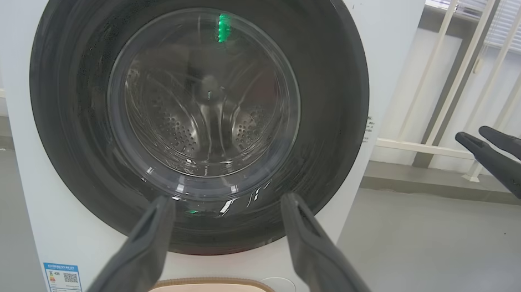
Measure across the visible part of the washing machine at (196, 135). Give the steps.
Actual size ≈ 60.6 cm
Opposite edges: (13, 135), (376, 135)
Size in pixels = 376 − 13 = 363 px
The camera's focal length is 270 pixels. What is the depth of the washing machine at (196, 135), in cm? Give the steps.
Distance = focal length × actual size / size in pixels = 270 × 60.6 / 363 = 45.1 cm
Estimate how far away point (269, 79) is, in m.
0.428
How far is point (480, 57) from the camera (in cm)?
141.8
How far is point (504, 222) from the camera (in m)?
1.349
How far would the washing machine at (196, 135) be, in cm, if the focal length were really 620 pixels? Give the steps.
Distance = focal length × actual size / size in pixels = 620 × 60.6 / 363 = 103.5 cm
